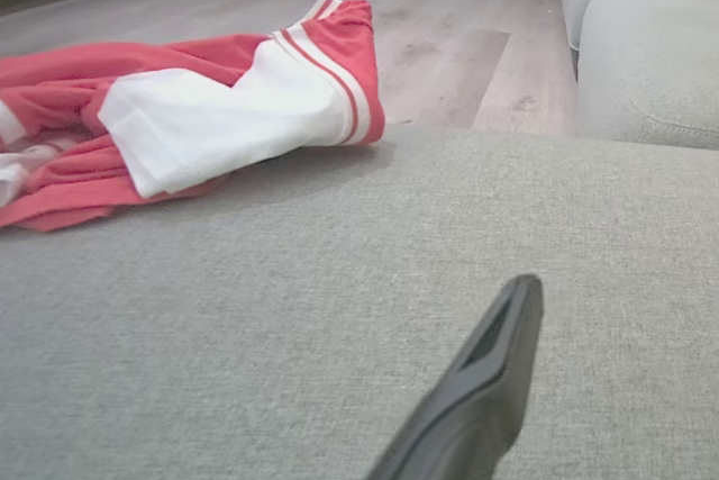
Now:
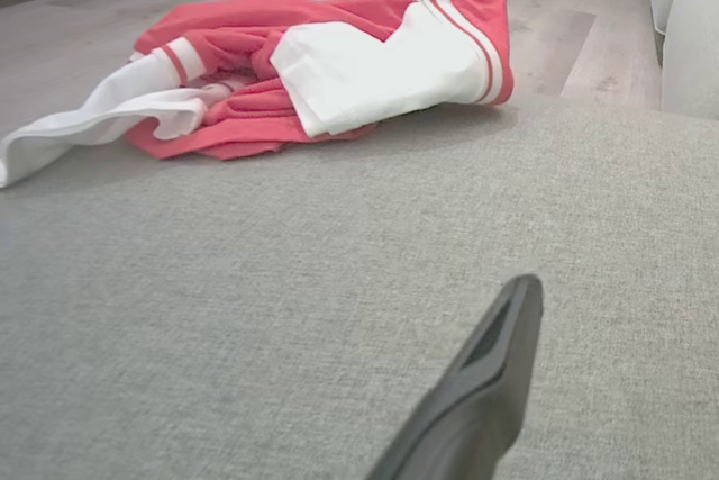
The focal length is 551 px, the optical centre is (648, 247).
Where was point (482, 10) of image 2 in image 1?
[344, 44]
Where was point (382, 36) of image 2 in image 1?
[229, 80]
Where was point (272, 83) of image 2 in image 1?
[103, 140]
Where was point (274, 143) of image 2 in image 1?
[104, 208]
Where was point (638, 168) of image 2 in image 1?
[521, 202]
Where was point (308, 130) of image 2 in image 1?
[142, 191]
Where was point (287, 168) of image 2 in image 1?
[118, 235]
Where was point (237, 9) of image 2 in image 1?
[63, 60]
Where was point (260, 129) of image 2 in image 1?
[87, 194]
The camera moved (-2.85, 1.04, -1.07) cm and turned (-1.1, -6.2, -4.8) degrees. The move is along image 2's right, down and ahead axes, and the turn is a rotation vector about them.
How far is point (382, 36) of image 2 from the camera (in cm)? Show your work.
Match in image 1: (229, 80)
Lens distortion: too large to triangulate
Estimated depth ≈ 33.0 cm
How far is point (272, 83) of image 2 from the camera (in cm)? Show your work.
Match in image 1: (103, 140)
Lens distortion: too large to triangulate
Estimated depth ≈ 29.3 cm
